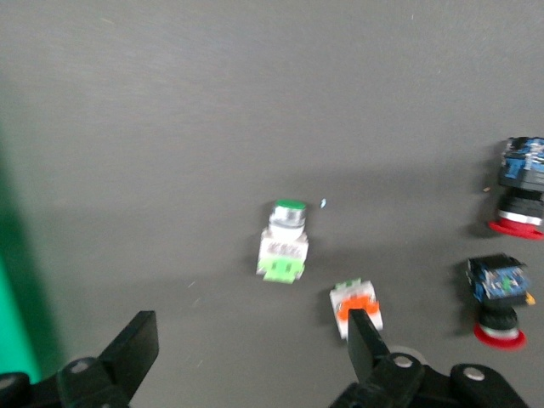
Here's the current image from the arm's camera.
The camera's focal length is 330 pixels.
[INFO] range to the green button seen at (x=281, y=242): 272mm
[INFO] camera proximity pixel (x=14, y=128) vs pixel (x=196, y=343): pixel (x=14, y=128)
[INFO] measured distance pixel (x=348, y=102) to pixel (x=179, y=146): 141mm
